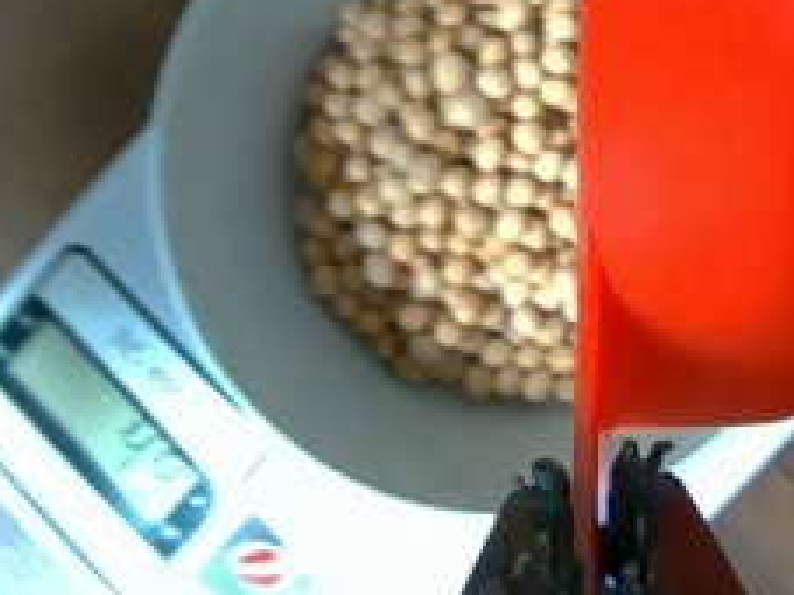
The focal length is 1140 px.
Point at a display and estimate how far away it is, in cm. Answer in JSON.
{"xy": [148, 477], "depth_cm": 26.2}
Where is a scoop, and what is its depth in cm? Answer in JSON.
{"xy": [732, 204], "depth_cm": 9.0}
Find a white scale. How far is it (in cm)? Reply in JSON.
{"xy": [281, 572], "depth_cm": 25.7}
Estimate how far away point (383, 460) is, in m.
0.198
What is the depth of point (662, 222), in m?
0.090
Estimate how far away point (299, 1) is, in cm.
21.8
